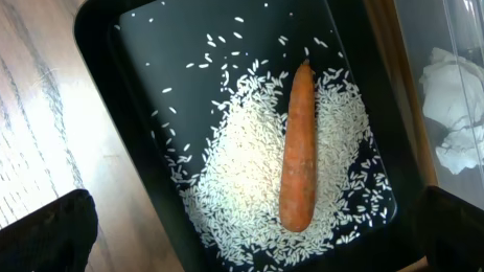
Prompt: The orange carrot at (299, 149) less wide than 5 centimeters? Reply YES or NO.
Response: YES.

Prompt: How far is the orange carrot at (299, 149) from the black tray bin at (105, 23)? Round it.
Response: 17 centimeters.

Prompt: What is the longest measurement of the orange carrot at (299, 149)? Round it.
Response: 13 centimeters.

